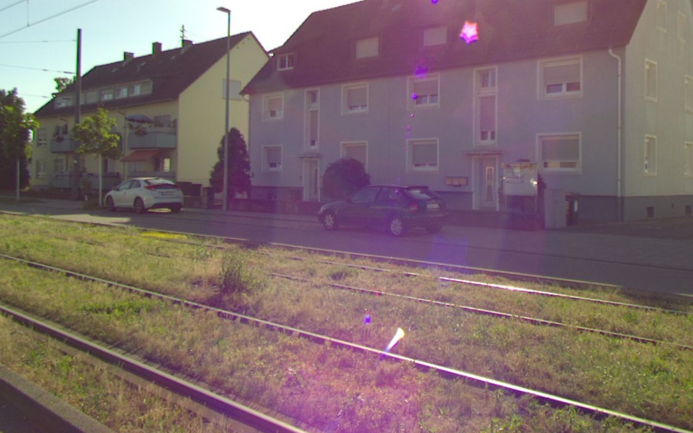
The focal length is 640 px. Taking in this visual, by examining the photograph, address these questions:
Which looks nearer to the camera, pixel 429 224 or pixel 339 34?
pixel 429 224

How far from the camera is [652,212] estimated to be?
24074 millimetres

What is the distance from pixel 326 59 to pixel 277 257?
81.2 feet

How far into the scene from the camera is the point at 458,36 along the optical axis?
28.0 meters

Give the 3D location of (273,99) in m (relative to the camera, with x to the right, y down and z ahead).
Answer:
(-4.11, -6.47, 36.33)

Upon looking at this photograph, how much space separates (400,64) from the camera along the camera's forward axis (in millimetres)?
29170

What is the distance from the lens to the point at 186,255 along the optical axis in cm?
1182

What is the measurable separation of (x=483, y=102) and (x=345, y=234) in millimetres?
11082

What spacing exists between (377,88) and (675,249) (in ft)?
60.4

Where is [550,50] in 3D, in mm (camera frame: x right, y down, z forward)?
(7663, -6065, 23312)

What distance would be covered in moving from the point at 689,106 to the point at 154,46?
42521 millimetres

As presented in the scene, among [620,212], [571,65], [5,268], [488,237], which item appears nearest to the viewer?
[5,268]

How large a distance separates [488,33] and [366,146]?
7.79m

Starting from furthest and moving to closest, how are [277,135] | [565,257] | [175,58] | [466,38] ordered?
[175,58]
[277,135]
[466,38]
[565,257]

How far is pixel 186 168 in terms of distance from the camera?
4386cm

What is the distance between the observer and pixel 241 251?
12.2 metres

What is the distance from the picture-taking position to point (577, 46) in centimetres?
2250

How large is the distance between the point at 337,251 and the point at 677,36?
20.1 m

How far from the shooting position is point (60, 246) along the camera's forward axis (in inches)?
506

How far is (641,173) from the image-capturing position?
22.8 m

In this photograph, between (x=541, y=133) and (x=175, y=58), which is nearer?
(x=541, y=133)

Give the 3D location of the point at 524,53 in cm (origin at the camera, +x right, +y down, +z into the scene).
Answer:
(692, -612, 2406)

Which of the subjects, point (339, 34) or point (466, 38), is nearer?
point (466, 38)
